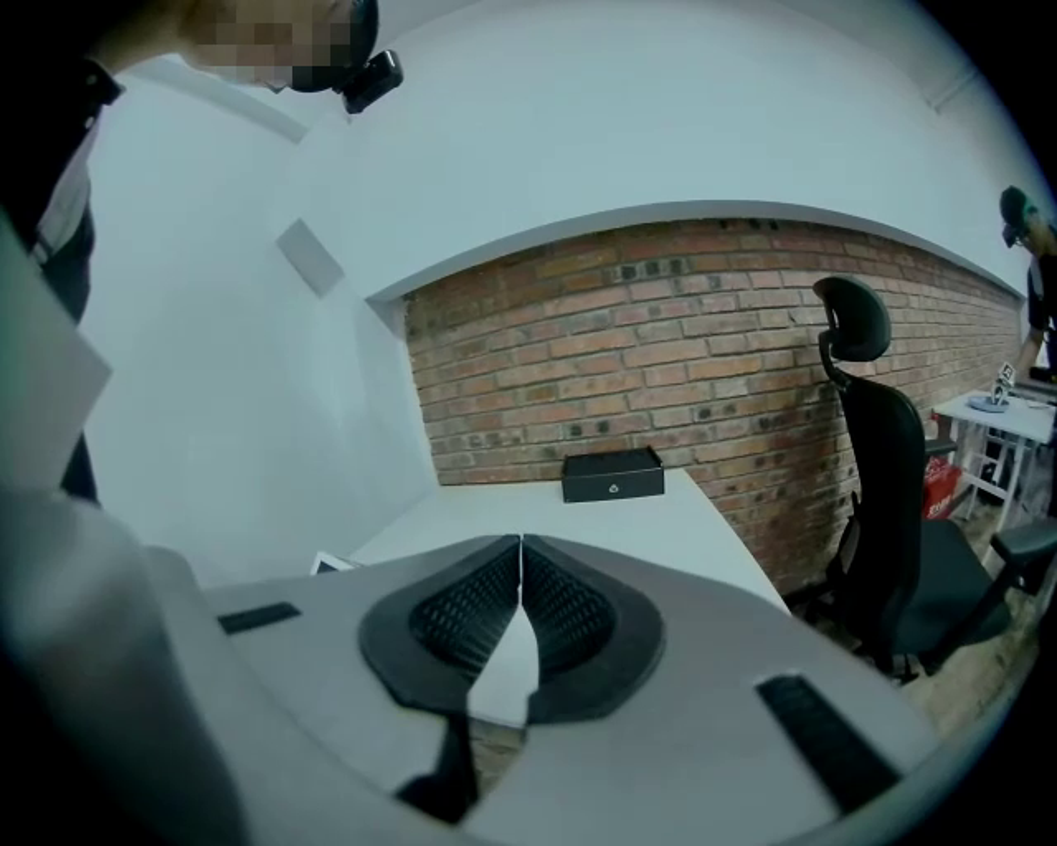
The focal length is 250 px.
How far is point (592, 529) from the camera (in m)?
0.47
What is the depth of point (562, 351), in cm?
67.5
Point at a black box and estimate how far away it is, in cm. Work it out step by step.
Position in the image: (625, 475)
Edge pixels: (561, 480), (663, 469)
Size in the image = √((663 − 561)² + (480 − 469)²) = 103 px
True size ≈ 24.1 cm
Distance = focal length × true size / size in the image = 250 × 24.1 / 103 = 58.5 cm
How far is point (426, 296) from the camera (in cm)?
74.8
